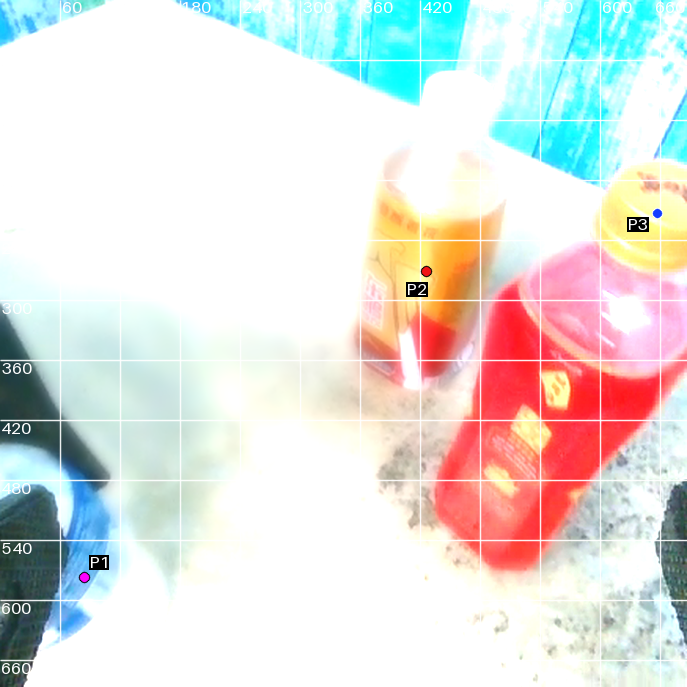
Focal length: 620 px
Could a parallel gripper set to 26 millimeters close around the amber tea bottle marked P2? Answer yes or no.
no
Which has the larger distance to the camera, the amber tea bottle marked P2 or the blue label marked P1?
the amber tea bottle
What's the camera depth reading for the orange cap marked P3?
~161 millimeters
